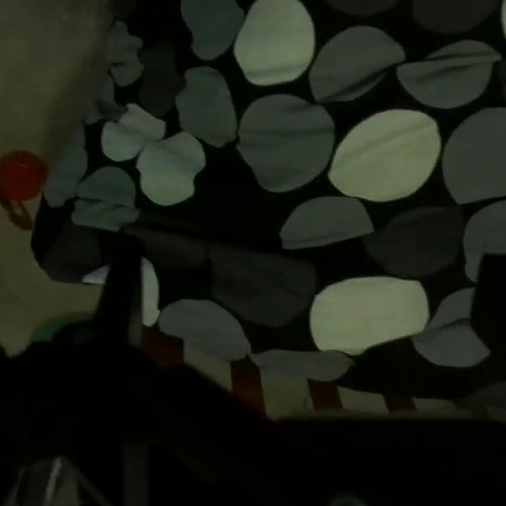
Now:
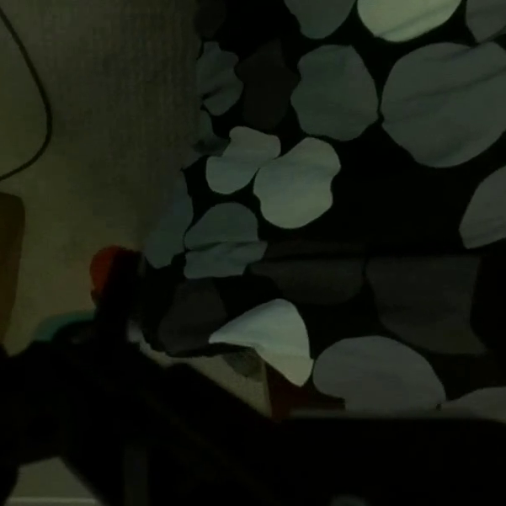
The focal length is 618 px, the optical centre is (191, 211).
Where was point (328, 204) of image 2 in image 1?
[190, 193]
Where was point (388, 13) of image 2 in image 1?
[255, 58]
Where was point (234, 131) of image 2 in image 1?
[131, 105]
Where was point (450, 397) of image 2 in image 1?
[253, 352]
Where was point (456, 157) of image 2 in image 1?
[284, 184]
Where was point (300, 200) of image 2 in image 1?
[170, 184]
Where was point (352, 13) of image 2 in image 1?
[230, 49]
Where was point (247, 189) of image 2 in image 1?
[132, 161]
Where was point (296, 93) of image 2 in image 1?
[180, 97]
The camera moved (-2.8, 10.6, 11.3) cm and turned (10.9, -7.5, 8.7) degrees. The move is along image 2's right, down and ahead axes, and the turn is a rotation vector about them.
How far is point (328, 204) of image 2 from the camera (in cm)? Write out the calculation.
Same point in image 1: (190, 193)
Lens distortion: small
Corrected for the turn = (190, 193) rotated by (-10.9, 7.5, -8.7) degrees = (278, 306)
Parallax in y = 306 - 204 = 102 px
Pixels from centre = 306 - 211 = 95 px
Depth = (focal length * move down - pixels from centre * move ahead) / parallax = (618 * 10.6 - 95 * 11.3) / 102 = (6550.8 - 1073.5) / 102 = 5477.3 / 102 = 53.7 cm
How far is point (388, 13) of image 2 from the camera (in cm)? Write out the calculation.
Same point in image 1: (255, 58)
Lens distortion: small
Corrected for the turn = (255, 58) rotated by (-10.9, 7.5, -8.7) degrees = (320, 163)
Parallax in y = 163 - 13 = 150 px
Pixels from centre = 163 - 211 = -48 px
Depth = (focal length * move down - pixels from centre * move ahead) / parallax = (618 * 10.6 - (-48) * 11.3) / 150 = (6550.8 - (-542.4)) / 150 = 7093.2 / 150 = 47.3 cm
